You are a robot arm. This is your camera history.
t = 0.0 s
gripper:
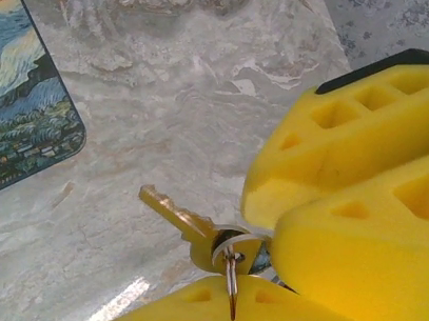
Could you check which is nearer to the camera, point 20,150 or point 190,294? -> point 190,294
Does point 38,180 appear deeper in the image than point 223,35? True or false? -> False
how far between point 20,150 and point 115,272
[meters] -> 0.151
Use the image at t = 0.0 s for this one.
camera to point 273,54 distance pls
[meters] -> 0.510
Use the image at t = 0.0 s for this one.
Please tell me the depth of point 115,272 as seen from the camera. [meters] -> 0.350
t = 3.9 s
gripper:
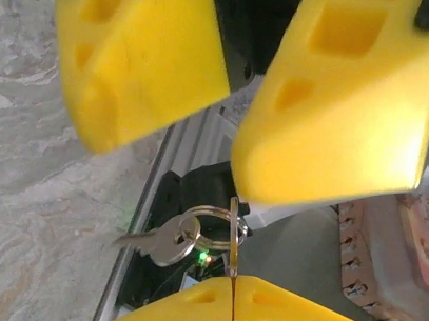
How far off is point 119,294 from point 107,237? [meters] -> 0.066
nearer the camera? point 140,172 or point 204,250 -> point 204,250
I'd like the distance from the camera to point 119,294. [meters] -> 0.455
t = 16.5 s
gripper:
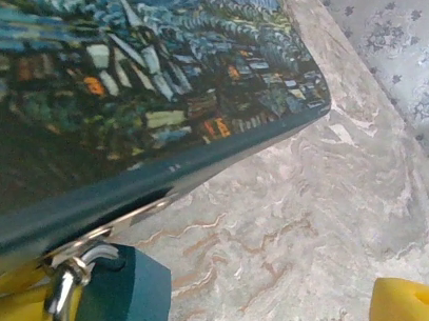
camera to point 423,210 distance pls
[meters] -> 0.408
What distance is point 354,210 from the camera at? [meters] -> 0.284
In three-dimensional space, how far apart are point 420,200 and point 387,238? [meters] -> 0.139
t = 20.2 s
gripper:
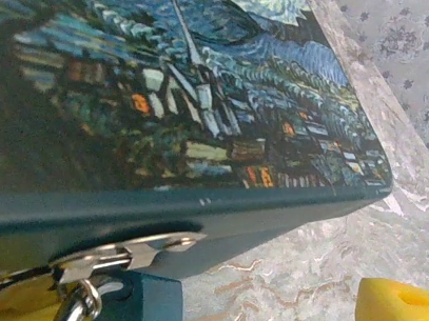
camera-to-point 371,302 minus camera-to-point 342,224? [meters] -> -0.167
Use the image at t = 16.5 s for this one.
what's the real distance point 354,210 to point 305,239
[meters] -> 0.081
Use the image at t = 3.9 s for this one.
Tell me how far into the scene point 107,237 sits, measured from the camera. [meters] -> 0.476
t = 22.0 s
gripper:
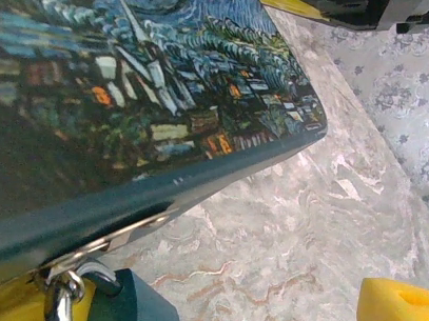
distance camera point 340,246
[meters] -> 0.272
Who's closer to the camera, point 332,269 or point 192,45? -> point 192,45
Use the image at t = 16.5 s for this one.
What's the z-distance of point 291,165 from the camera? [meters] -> 0.247
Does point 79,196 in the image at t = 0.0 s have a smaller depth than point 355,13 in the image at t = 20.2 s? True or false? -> True
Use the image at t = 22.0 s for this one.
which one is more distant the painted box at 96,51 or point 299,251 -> point 299,251
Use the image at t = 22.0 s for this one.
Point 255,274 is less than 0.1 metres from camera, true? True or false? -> False
